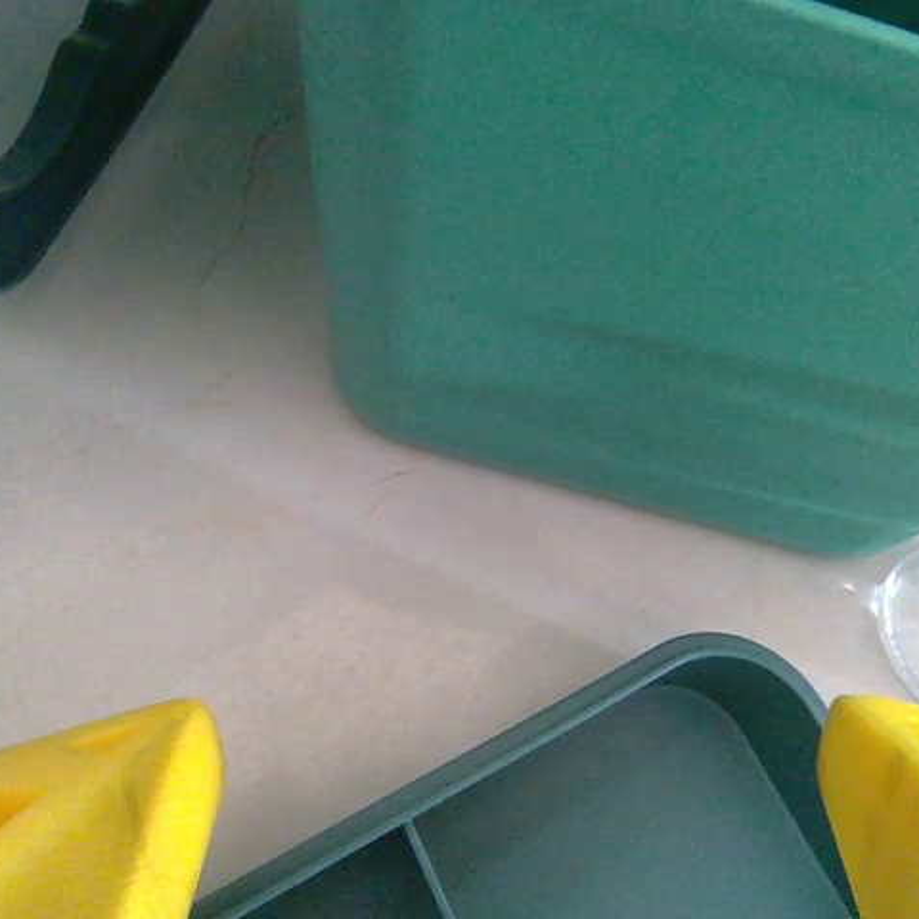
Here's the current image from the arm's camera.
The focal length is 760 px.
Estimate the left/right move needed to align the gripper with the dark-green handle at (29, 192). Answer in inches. left 4.3
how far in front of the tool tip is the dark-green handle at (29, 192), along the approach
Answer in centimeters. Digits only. 10.4
